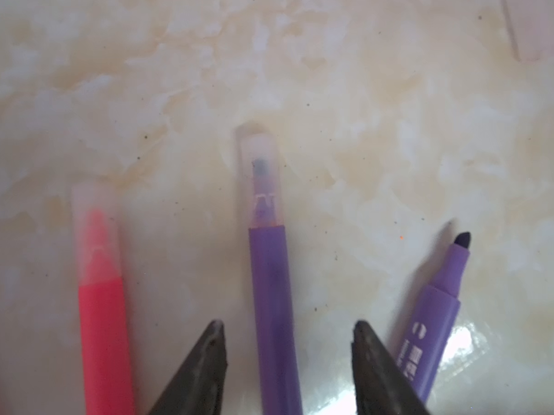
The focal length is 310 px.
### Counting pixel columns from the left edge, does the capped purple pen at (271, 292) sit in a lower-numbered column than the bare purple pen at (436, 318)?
yes

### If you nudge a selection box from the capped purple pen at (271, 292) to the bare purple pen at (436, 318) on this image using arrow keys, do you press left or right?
right

